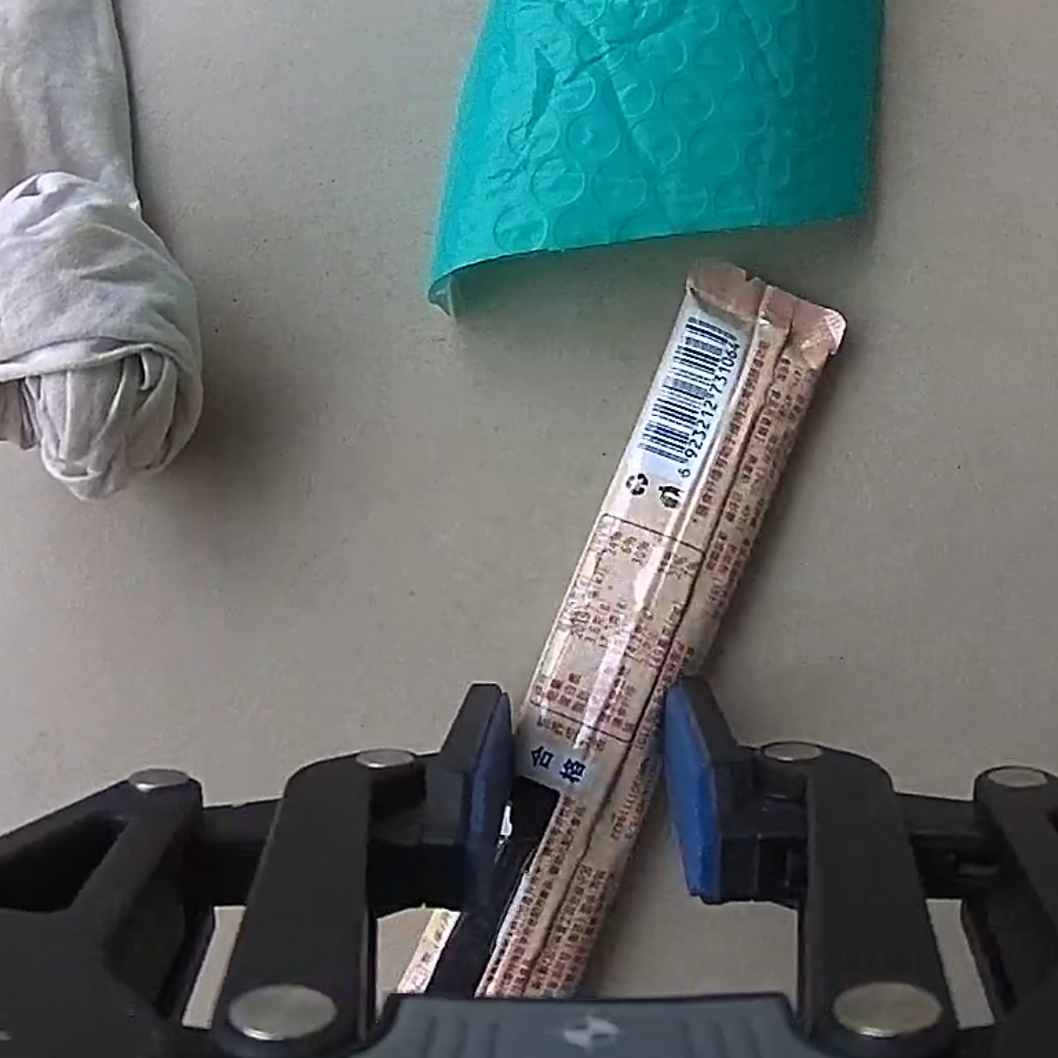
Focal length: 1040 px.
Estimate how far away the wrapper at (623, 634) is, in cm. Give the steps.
Real size ≈ 2.5 cm
Edges: (559, 609), (698, 665)
Size in pixels = √((698 − 559)² + (665 − 609)²) = 150 px
Depth = focal length × real size ÷ size in pixels = 1040 × 2.5 ÷ 150 = 17.3 cm
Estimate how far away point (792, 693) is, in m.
0.183
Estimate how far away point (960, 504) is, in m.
0.192
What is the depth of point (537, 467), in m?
0.188
